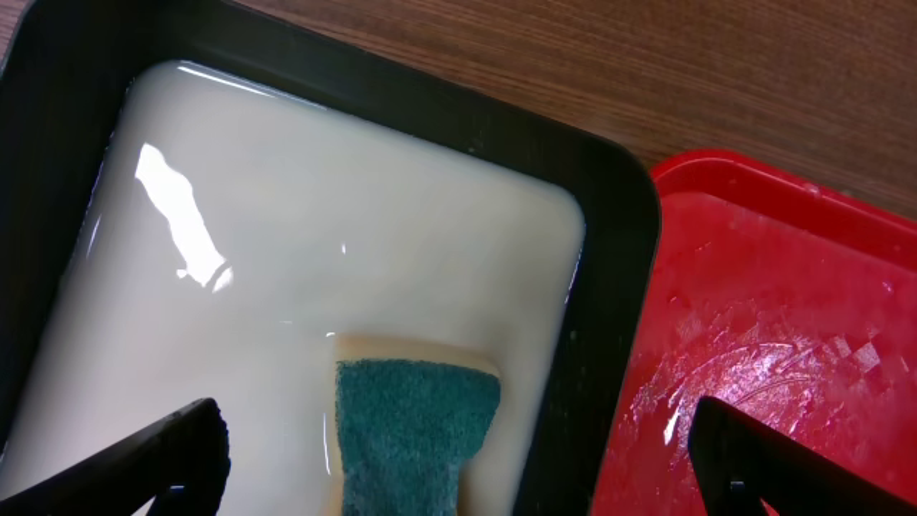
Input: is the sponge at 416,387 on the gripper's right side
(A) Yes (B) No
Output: B
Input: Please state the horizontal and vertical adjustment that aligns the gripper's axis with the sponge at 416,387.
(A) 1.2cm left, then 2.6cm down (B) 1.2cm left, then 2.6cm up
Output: A
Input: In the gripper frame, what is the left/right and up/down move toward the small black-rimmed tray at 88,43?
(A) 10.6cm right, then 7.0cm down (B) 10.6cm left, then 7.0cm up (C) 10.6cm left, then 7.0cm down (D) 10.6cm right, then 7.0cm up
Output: B
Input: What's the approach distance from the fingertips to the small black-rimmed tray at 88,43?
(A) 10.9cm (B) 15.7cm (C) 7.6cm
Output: C
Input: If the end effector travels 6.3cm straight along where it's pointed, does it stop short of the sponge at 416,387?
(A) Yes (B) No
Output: B
